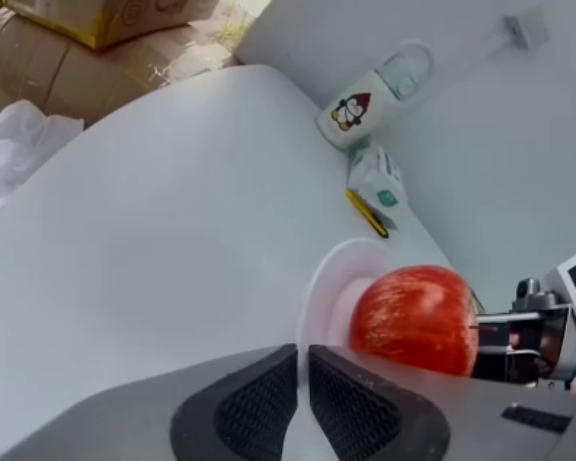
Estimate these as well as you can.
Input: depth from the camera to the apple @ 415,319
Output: I'd say 111 mm.
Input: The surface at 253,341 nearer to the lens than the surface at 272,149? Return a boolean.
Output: true
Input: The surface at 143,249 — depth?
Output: Approximately 122 mm.
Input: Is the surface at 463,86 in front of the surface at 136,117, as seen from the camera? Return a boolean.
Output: false
